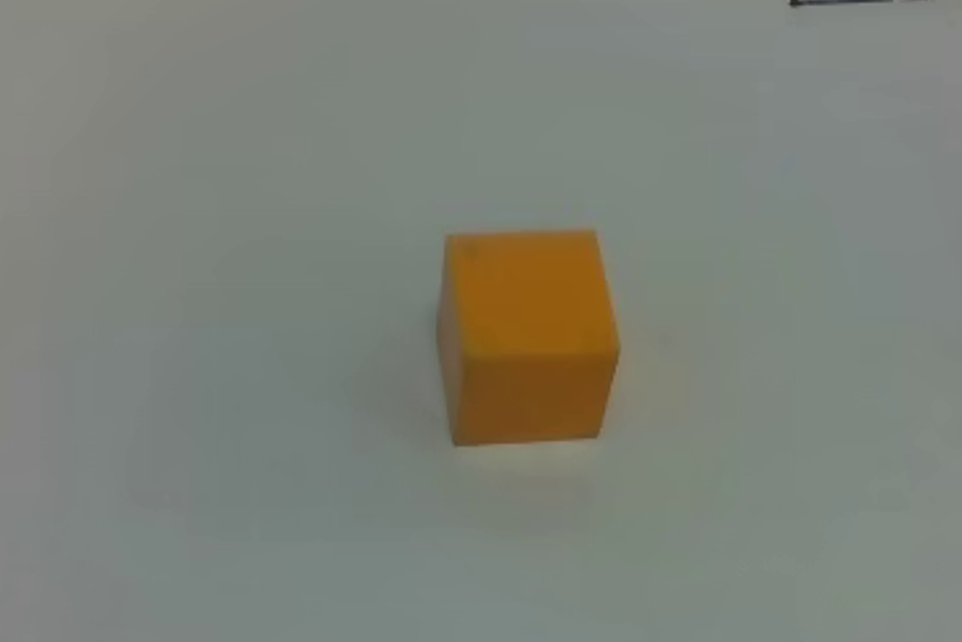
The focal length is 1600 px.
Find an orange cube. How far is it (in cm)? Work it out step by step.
Pixel: (529, 344)
Edge pixels: (522, 234), (534, 440)
Size in the image = √((534 - 522)² + (440 - 234)²) = 206 px
Actual size ≈ 5.3 cm
Distance = focal length · actual size / size in the image = 1600 · 5.3 / 206 = 41.2 cm
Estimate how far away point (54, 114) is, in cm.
47.8
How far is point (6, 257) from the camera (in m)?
0.446
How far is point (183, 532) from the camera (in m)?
0.401
